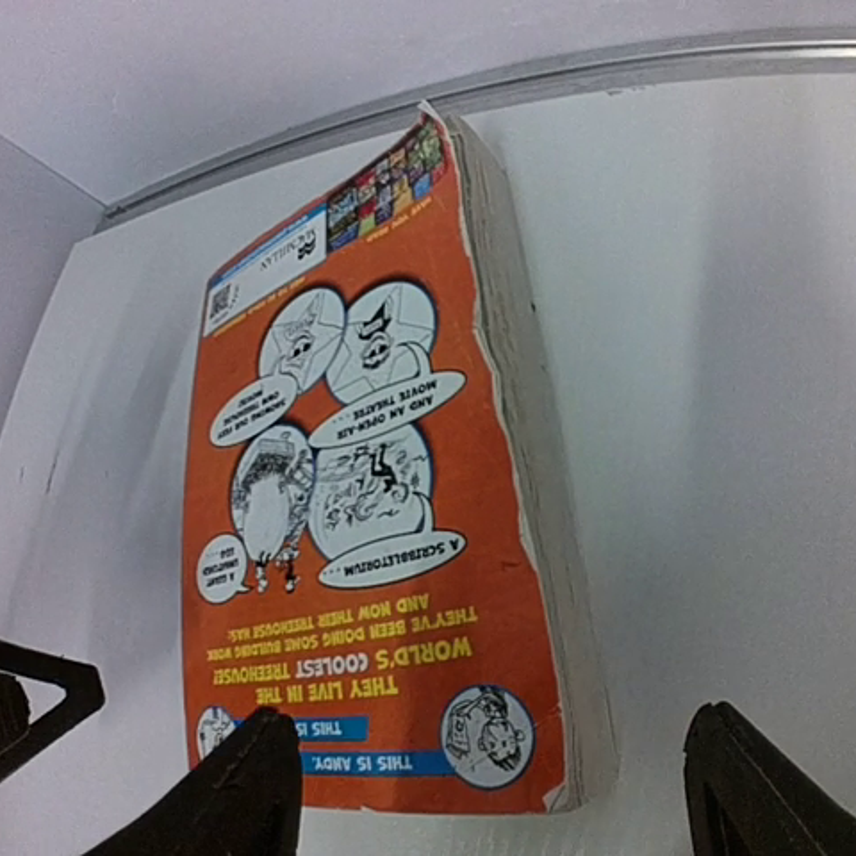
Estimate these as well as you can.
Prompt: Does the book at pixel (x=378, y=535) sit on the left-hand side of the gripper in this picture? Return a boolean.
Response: true

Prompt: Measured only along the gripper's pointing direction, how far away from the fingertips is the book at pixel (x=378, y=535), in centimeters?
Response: 5.9 centimeters

